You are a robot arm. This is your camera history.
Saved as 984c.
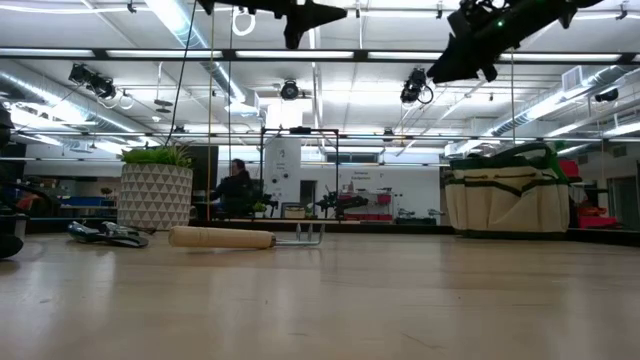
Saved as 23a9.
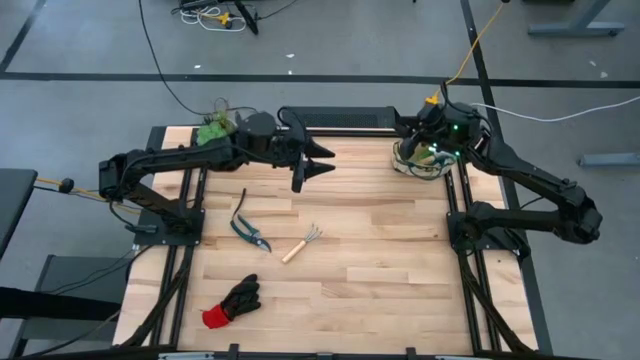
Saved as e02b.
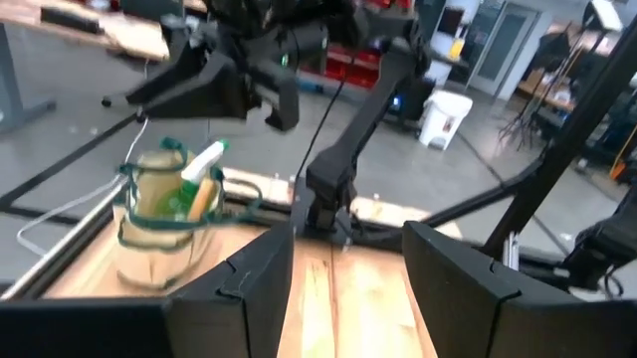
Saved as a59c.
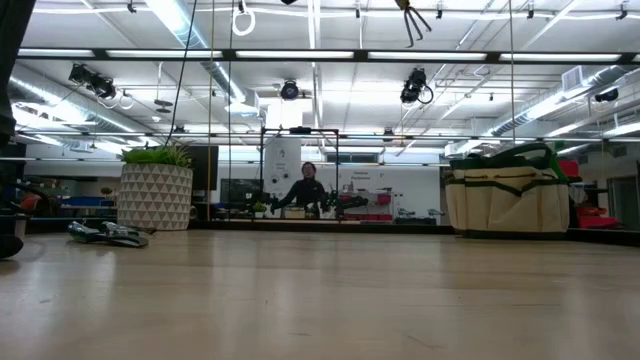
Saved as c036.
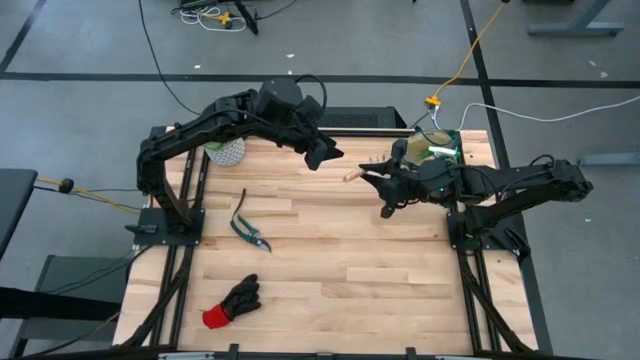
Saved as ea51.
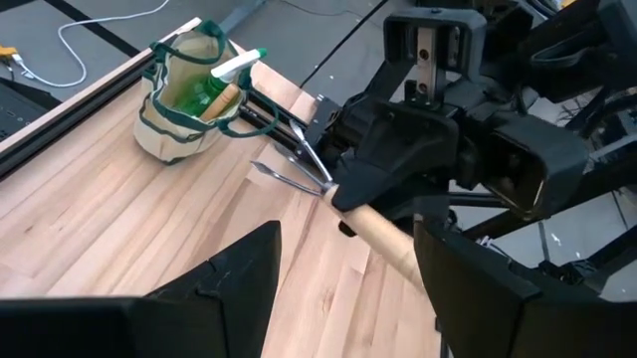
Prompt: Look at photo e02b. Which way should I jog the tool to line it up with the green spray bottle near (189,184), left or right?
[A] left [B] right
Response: A

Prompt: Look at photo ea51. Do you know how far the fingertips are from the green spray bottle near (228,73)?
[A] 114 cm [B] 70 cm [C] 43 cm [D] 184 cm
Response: C

